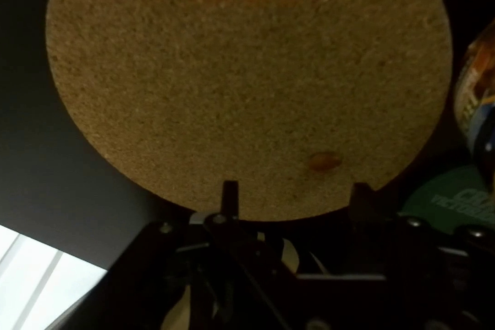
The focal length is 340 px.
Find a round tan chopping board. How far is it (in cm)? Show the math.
Pixel: (275, 94)
Edges: (67, 110), (441, 110)
Size in pixels = 441 - 67 = 374 px
Actual size ≈ 17.7 cm
Depth = focal length * actual size / size in pixels = 340 * 17.7 / 374 = 16.1 cm
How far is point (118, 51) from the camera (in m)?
0.145
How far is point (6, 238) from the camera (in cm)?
97.5
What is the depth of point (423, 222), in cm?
12.5
